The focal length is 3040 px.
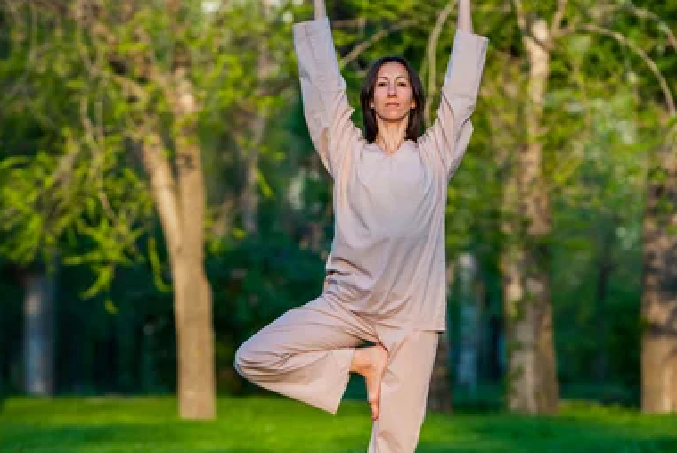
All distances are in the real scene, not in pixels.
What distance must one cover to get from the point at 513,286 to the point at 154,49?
6.14 meters

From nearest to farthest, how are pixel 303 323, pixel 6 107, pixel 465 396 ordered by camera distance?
pixel 303 323
pixel 6 107
pixel 465 396

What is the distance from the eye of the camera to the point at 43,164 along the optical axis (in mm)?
43527

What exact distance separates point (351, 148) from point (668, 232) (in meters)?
29.9

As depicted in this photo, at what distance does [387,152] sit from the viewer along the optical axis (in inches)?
569

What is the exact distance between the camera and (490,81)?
138ft

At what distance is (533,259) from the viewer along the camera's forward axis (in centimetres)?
4291

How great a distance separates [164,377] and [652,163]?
118ft

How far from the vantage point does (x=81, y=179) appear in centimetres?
4314

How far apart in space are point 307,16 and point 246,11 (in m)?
3.93

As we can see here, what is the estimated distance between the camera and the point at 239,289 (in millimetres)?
66665

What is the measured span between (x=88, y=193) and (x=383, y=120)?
2838cm

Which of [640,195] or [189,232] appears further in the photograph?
[640,195]

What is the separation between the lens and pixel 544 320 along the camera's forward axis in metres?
43.9

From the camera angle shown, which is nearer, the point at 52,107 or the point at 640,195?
the point at 52,107

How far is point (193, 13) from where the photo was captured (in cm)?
4844

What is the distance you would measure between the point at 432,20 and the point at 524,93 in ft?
9.84

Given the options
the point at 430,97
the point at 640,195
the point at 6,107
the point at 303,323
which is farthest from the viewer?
the point at 640,195

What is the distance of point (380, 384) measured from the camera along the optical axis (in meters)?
14.3

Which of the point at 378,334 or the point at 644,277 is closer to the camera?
the point at 378,334

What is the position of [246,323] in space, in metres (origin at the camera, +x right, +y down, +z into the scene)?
(-2.00, 2.11, 66.06)

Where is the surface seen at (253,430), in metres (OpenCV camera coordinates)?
(-1.03, 2.48, 36.83)

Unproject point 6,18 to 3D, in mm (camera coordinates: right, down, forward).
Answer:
(-4829, -3016, 44213)
